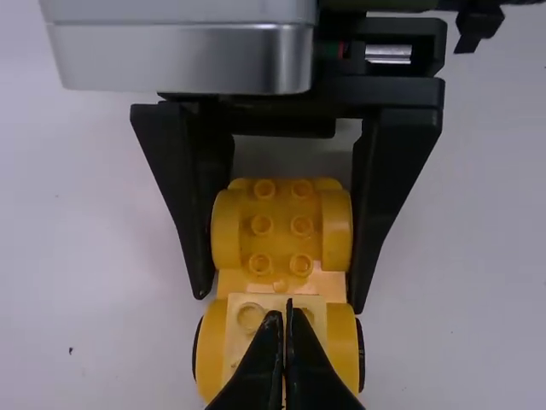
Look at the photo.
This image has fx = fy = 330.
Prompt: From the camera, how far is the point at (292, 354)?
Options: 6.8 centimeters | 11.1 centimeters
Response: 6.8 centimeters

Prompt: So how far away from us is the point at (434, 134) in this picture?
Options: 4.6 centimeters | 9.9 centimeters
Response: 9.9 centimeters

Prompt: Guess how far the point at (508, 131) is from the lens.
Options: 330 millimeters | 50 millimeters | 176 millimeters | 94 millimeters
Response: 176 millimeters

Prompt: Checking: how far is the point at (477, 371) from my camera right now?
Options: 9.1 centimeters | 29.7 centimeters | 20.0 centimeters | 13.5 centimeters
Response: 13.5 centimeters

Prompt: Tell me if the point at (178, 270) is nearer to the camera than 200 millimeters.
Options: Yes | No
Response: Yes

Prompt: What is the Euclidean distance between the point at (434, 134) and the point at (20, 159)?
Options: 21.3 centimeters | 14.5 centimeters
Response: 21.3 centimeters

